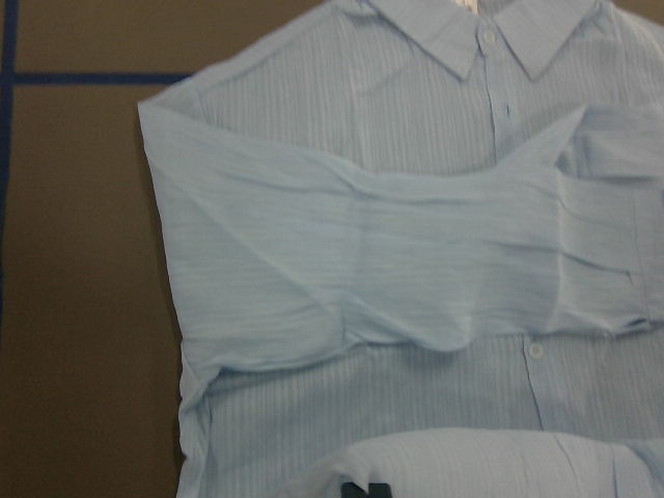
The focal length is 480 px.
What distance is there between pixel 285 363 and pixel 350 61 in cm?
24.8

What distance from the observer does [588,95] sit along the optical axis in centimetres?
41.8

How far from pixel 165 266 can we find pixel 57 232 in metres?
0.080

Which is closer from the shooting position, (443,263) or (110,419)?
(110,419)

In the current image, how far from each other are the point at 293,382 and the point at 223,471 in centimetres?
7.4

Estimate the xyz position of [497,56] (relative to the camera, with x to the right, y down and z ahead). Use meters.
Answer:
(0.141, -0.167, 0.413)

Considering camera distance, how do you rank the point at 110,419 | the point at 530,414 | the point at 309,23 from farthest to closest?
1. the point at 309,23
2. the point at 530,414
3. the point at 110,419

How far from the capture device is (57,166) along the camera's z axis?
0.355m

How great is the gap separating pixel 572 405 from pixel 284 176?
0.920ft

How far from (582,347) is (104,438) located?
1.169ft

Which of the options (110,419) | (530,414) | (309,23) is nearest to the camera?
(110,419)

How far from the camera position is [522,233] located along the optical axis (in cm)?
38.6

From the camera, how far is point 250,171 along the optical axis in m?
0.371

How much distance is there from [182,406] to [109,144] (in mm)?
200

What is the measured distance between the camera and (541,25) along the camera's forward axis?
0.426 meters

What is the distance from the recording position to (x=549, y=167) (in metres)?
0.401

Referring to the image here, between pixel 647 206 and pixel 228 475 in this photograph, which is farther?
pixel 647 206

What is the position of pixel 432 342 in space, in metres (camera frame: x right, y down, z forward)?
(0.075, 0.068, 0.363)

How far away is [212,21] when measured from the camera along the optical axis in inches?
15.49

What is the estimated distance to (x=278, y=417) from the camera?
0.340 m

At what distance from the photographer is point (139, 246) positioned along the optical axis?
1.154 ft

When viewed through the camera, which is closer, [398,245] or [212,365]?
[212,365]

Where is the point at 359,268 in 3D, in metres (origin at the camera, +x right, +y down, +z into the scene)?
(0.020, 0.012, 0.365)
